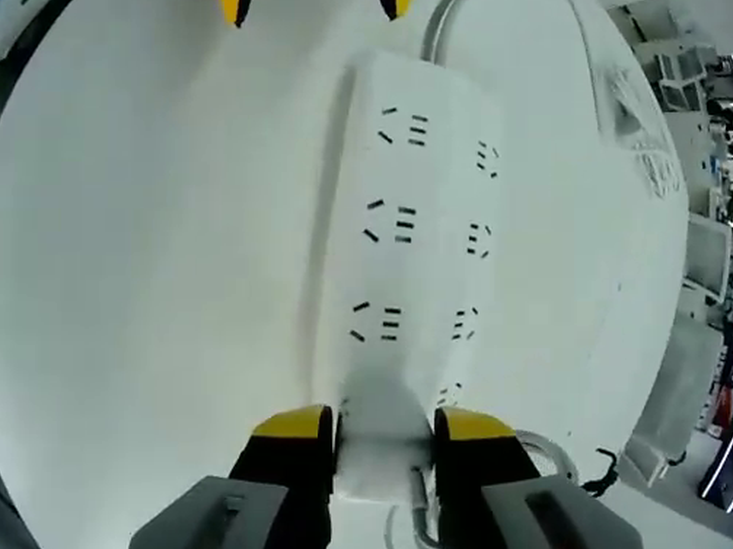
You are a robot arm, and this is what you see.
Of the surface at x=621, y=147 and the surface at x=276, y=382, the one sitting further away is the surface at x=621, y=147.
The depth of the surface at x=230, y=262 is 0.137 metres.
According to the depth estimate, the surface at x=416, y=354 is 0.139 metres from the camera.
